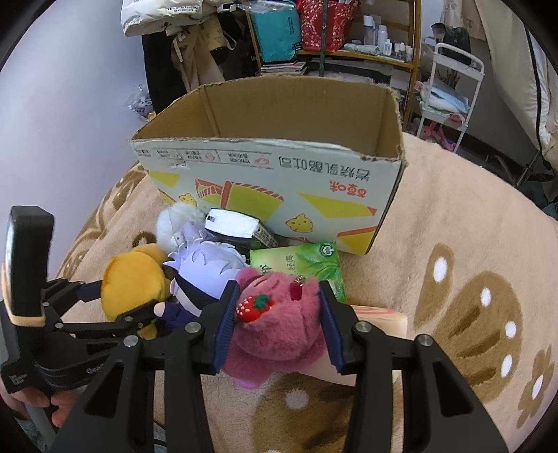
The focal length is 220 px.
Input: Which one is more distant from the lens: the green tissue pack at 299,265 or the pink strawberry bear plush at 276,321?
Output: The green tissue pack.
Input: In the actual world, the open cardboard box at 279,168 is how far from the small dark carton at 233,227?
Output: 6 cm.
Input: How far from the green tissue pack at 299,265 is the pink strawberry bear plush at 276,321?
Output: 9 cm.
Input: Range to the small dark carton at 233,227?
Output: 16 cm.
